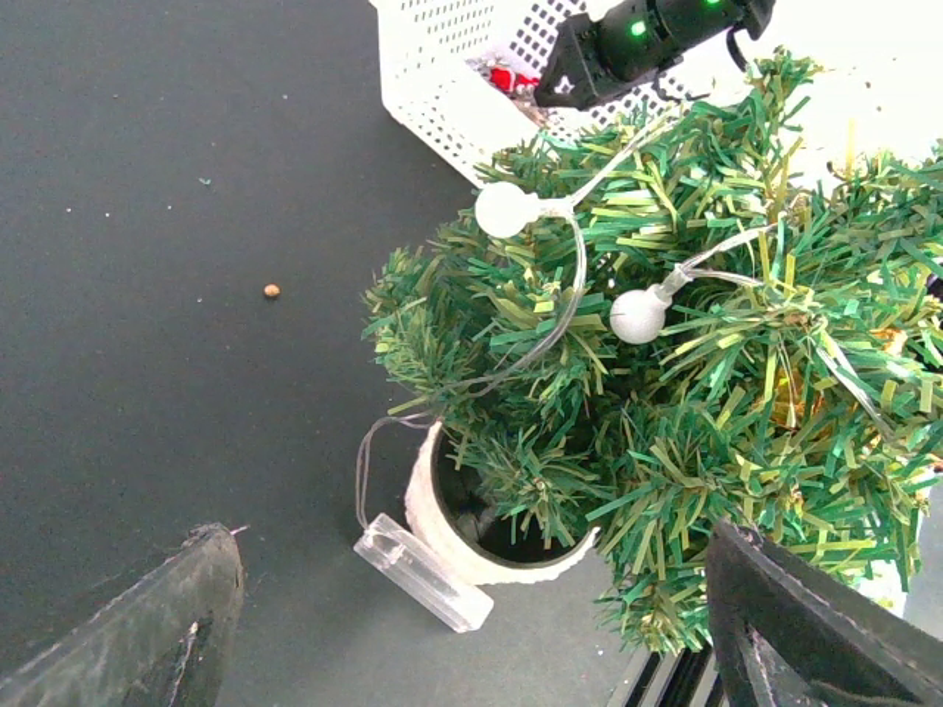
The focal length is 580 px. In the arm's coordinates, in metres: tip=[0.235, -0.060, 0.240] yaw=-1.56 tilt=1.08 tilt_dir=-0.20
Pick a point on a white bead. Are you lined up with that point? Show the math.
White bead: pixel (637, 317)
Spot straight below the gripper: (306, 676)
Error right in the image ≈ 0.051 m
Error up in the image ≈ 0.071 m
Image right, in the arm's axes = (cos(yaw), sin(yaw)) = (cos(-1.56), sin(-1.56)) = (0.011, -1.000)
Image up, in the arm's axes = (-sin(yaw), cos(yaw)) = (1.000, 0.011)
Move = error right × image right + error up × image up = 0.051 × (0.011, -1.000) + 0.071 × (1.000, 0.011) = (0.072, -0.050) m
Goal = tip + move = (0.235, -0.060) + (0.072, -0.050) = (0.307, -0.110) m
Length of the move = √(0.072² + (-0.050)²) = 0.088 m
Lined up (within 0.02 m)? 0.088 ≥ 0.02, so no
